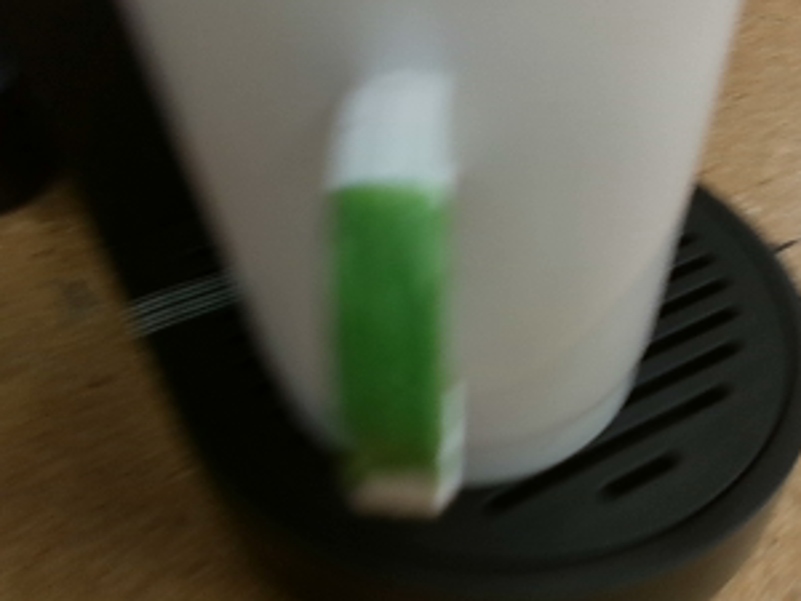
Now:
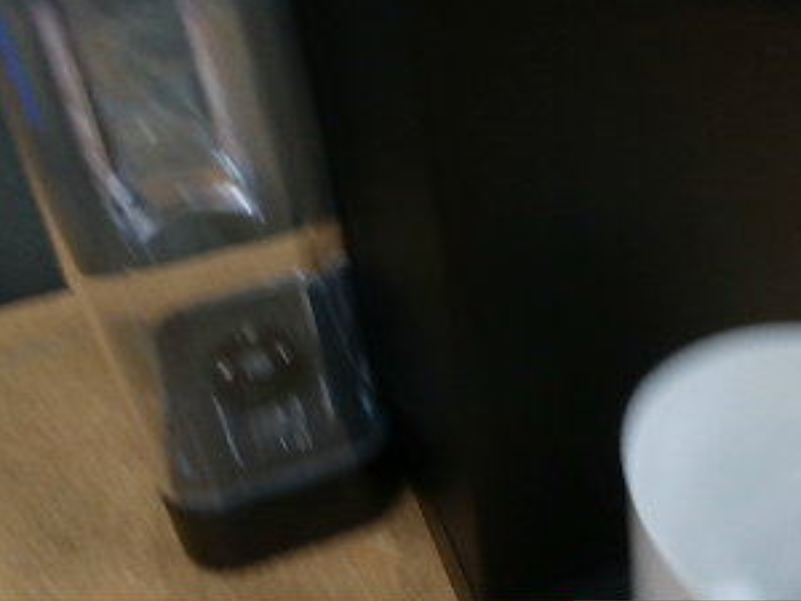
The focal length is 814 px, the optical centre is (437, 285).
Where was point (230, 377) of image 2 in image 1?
out of view
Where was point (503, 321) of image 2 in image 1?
out of view
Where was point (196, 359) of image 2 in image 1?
out of view
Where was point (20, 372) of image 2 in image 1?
out of view
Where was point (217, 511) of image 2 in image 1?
out of view
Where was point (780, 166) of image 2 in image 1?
out of view
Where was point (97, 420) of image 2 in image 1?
out of view
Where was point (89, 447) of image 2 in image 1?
out of view
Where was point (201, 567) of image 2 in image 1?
out of view
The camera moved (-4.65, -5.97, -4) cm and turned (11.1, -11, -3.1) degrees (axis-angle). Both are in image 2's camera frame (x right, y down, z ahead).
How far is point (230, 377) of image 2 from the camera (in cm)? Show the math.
In image 1: out of view, so can't triangulate
Depth ≈ 24.1 cm
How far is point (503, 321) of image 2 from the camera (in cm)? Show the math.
In image 1: out of view, so can't triangulate
Depth ≈ 16.8 cm
